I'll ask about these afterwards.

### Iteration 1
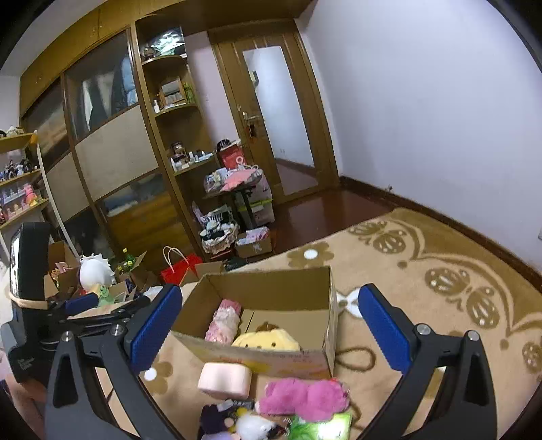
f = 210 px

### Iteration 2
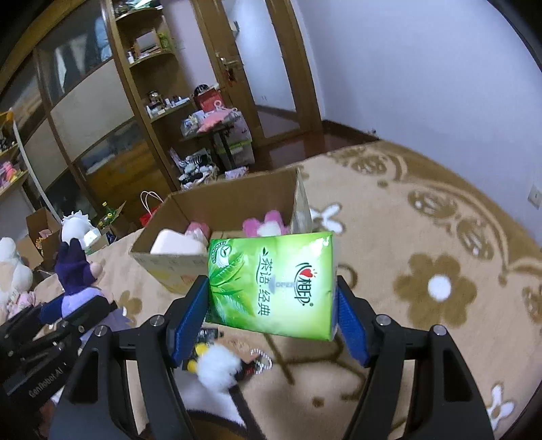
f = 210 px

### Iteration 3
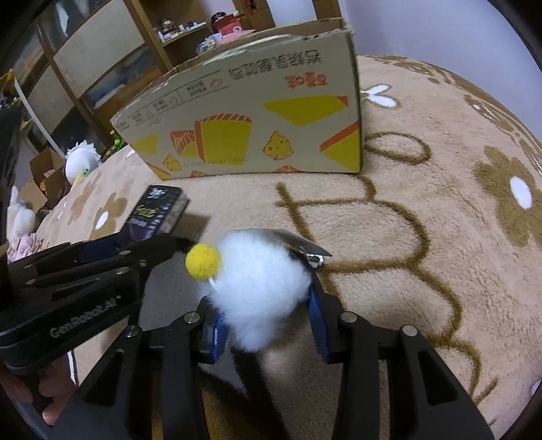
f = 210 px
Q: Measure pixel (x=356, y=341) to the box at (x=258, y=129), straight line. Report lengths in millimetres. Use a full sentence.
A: Measured point to point, pixel (x=356, y=341) and the box at (x=258, y=129) are 144 mm apart.
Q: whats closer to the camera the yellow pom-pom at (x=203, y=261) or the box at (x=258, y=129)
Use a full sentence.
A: For the yellow pom-pom at (x=203, y=261) versus the box at (x=258, y=129), closer to the camera is the yellow pom-pom.
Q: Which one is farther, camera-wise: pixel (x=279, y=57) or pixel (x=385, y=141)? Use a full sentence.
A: Of pixel (x=279, y=57) and pixel (x=385, y=141), the one with the larger depth is pixel (x=385, y=141).
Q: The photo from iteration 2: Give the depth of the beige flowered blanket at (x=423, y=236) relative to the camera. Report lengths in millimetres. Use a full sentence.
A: From the lens, the beige flowered blanket at (x=423, y=236) is about 255 mm away.
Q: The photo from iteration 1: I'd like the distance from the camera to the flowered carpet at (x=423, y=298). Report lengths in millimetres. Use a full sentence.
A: The flowered carpet at (x=423, y=298) is at a depth of 284 mm.
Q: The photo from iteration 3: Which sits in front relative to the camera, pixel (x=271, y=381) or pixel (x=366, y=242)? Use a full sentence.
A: Out of pixel (x=271, y=381) and pixel (x=366, y=242), closest to the camera is pixel (x=271, y=381).
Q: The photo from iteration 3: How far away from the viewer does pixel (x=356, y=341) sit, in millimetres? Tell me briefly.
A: The depth at pixel (x=356, y=341) is 61 mm.
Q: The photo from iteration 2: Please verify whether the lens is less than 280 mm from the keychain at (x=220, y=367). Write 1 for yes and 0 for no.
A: 1
